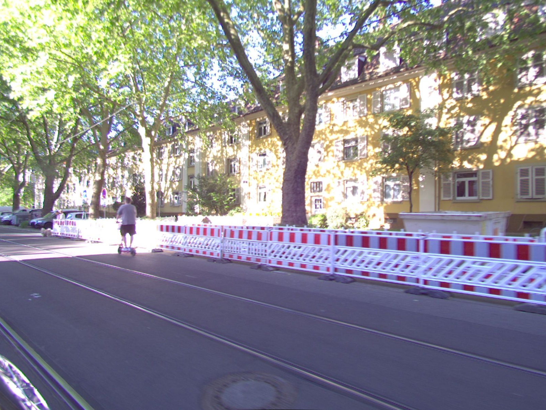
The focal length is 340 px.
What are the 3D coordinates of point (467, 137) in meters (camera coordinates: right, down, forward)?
(11.14, -3.76, 19.23)

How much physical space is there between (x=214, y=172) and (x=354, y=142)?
16.5m

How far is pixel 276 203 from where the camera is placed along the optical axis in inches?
1153

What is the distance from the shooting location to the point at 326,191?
25752 millimetres

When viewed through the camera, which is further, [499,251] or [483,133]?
[483,133]

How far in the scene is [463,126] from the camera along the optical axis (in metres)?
17.0

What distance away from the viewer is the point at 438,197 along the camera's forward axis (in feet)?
66.2

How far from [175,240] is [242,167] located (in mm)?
17862

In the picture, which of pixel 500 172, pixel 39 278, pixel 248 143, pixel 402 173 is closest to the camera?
pixel 39 278

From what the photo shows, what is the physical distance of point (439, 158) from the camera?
18804 mm

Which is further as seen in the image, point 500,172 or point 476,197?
point 476,197

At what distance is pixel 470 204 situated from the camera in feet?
62.5

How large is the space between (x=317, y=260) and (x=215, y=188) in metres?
22.7

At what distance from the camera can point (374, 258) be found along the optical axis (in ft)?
28.7

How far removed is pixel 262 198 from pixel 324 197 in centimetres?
678

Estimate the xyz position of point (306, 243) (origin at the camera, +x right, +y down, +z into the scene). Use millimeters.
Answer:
(837, 930, 8389)

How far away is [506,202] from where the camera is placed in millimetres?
17888

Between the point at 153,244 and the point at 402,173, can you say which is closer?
the point at 153,244

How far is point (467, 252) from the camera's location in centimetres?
600

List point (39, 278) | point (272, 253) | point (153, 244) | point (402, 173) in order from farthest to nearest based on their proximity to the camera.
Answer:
point (402, 173), point (153, 244), point (272, 253), point (39, 278)

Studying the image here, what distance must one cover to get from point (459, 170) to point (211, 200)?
20035 millimetres

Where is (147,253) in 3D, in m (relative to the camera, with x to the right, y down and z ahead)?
(-4.90, 1.82, 13.43)

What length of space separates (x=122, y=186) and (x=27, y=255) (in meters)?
40.3
